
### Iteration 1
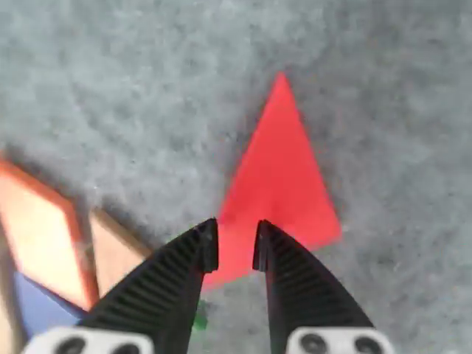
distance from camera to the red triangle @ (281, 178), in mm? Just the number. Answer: 134
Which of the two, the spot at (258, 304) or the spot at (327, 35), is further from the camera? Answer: spot at (258, 304)
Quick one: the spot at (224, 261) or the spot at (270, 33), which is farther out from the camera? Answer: spot at (224, 261)

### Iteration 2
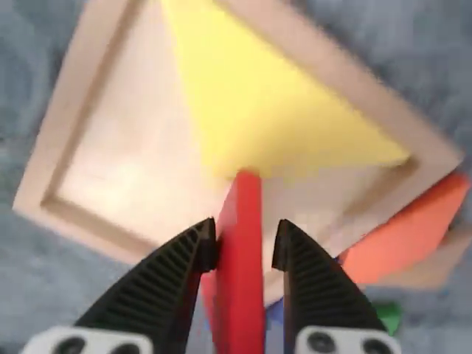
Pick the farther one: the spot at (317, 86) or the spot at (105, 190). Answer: spot at (105, 190)
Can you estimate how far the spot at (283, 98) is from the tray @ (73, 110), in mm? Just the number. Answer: 70
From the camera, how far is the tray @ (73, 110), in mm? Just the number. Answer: 114

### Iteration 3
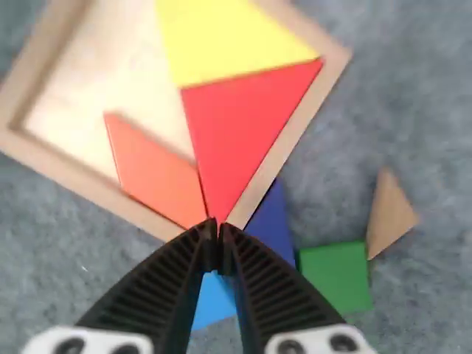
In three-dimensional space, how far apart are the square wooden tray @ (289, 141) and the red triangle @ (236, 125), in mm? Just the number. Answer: 27
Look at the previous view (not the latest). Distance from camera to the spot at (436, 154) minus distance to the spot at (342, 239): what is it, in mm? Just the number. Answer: -25
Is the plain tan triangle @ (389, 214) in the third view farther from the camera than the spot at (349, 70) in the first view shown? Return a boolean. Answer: True

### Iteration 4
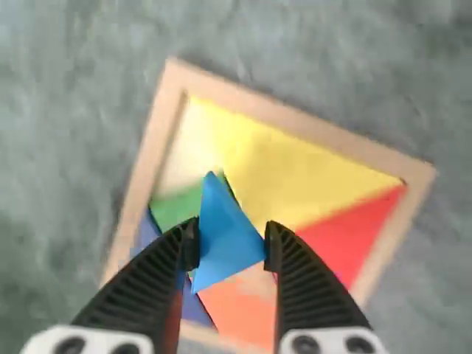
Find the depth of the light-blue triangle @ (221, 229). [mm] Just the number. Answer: 119
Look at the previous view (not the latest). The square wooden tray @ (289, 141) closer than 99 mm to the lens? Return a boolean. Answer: False
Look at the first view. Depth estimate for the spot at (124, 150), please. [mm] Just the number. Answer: 133
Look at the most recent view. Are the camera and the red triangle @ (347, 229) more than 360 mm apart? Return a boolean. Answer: False
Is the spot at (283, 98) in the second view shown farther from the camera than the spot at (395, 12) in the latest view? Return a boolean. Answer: False
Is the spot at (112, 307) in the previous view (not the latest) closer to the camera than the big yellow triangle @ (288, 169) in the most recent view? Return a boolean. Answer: True
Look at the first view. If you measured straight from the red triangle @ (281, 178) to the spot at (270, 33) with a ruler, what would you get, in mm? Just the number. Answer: 54
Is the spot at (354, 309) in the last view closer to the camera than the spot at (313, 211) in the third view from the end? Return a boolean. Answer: True
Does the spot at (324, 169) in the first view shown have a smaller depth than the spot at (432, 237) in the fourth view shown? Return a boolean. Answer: True
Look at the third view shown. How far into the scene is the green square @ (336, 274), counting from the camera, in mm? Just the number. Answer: 170
